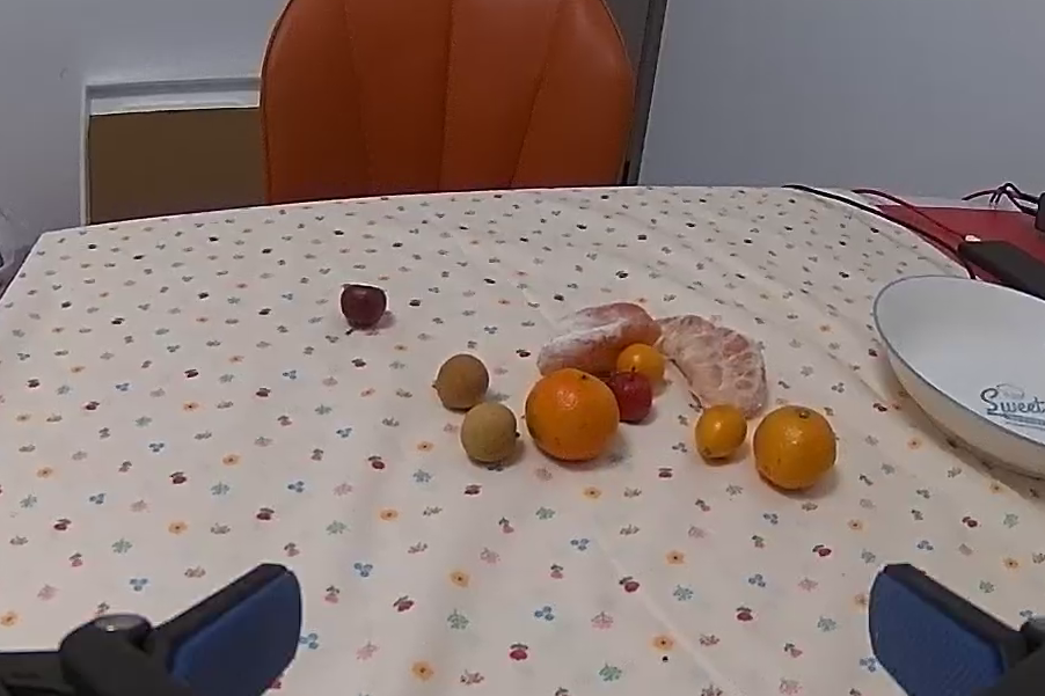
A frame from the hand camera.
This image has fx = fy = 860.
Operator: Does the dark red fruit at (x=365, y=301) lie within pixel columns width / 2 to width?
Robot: no
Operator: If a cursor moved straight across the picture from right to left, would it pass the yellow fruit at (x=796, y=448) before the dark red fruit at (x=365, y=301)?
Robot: yes
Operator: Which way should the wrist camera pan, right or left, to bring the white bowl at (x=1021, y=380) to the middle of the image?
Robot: right
